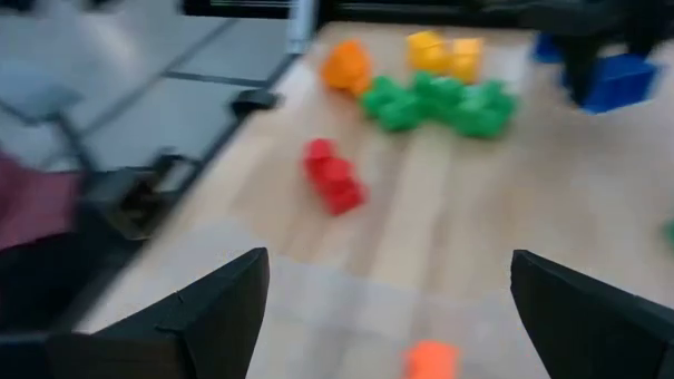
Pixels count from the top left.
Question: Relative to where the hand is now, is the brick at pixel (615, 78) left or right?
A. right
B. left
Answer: A

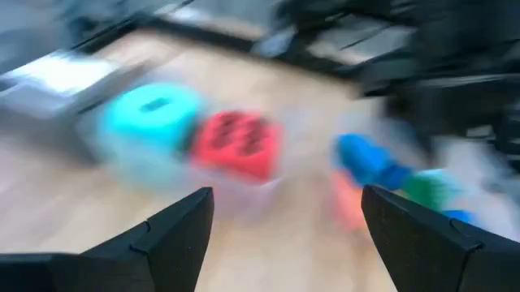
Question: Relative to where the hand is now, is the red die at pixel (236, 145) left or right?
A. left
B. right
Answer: A

